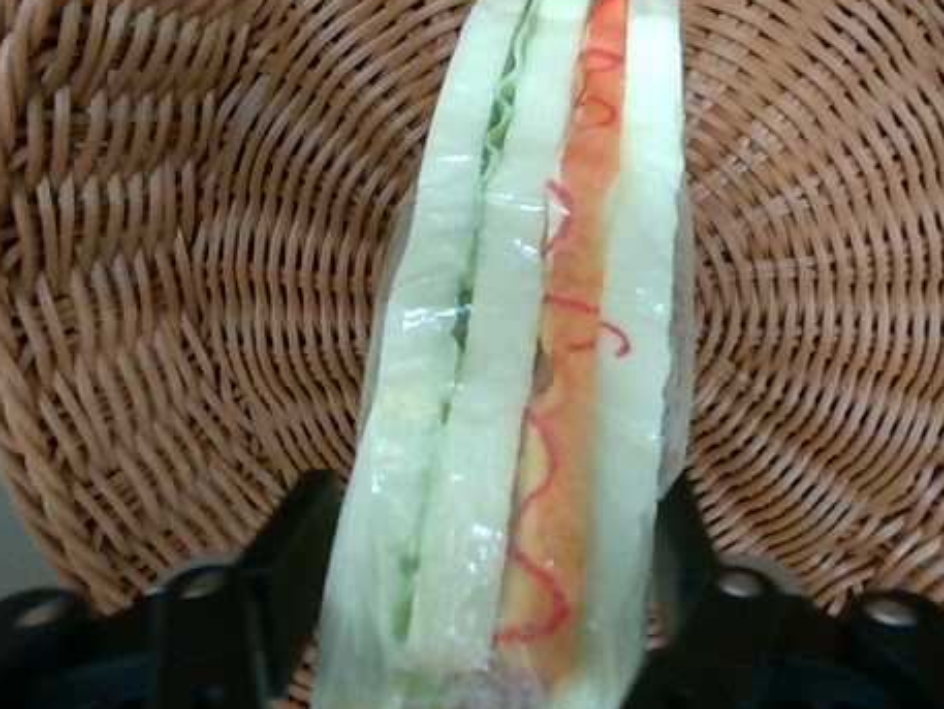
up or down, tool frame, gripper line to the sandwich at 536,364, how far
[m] Up 0.04 m.
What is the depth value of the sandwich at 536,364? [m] 0.13 m.
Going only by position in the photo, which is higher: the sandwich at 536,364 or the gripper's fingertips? The sandwich at 536,364.
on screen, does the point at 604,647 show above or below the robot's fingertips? Below.
